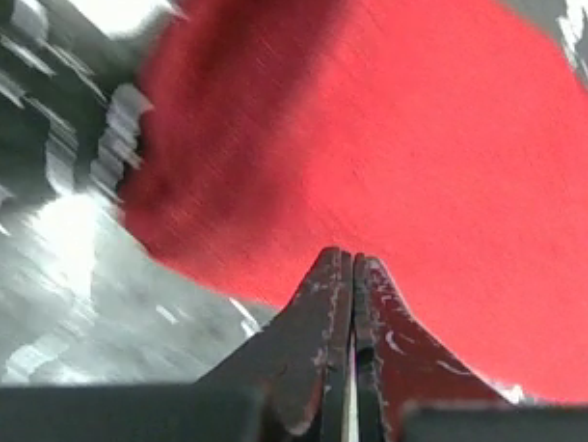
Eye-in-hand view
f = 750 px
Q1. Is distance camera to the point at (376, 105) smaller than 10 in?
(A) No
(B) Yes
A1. (B) Yes

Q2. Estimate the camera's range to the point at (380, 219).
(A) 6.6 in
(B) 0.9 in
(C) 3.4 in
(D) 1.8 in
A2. (A) 6.6 in

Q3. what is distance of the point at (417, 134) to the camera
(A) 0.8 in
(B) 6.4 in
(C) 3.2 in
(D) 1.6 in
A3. (B) 6.4 in

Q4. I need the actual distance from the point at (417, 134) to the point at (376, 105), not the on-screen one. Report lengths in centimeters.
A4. 1.3 cm

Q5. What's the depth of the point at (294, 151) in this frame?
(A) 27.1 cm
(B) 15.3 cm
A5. (B) 15.3 cm

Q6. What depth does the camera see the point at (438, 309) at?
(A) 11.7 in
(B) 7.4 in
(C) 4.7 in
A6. (B) 7.4 in

